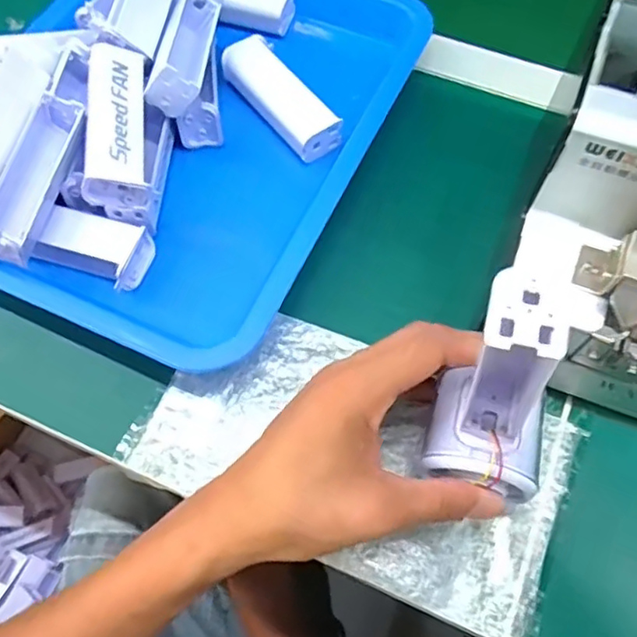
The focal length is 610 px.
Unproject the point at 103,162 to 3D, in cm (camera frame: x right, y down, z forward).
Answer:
(-12.4, -9.0, 35.0)

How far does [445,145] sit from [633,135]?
8.45 inches

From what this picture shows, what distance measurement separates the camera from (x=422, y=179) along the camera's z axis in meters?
0.459

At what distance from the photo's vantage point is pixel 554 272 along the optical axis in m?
0.297

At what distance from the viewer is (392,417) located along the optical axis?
35.0 centimetres

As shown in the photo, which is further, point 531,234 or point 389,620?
point 389,620

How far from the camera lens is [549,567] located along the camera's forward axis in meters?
0.314

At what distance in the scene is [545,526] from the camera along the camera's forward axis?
31.9cm

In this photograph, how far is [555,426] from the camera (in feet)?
1.128

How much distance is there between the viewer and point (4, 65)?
37.2 centimetres

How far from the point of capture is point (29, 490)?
927 mm

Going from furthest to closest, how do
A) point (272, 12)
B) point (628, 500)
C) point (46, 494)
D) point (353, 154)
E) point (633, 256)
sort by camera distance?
point (46, 494), point (272, 12), point (353, 154), point (628, 500), point (633, 256)

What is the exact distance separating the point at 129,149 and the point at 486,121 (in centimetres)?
26.4

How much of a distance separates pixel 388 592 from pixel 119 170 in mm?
271

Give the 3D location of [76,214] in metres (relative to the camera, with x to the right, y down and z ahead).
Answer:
(-0.150, -0.064, 0.375)

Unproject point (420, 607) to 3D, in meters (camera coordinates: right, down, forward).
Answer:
(0.050, 0.143, 0.299)

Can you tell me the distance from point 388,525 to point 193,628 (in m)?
0.285

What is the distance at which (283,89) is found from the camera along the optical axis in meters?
0.421

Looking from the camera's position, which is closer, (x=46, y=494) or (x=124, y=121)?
(x=124, y=121)

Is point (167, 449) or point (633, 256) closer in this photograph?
point (633, 256)

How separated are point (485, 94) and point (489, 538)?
1.049 ft

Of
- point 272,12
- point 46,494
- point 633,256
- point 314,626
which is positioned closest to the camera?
point 633,256

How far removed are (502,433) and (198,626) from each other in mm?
329
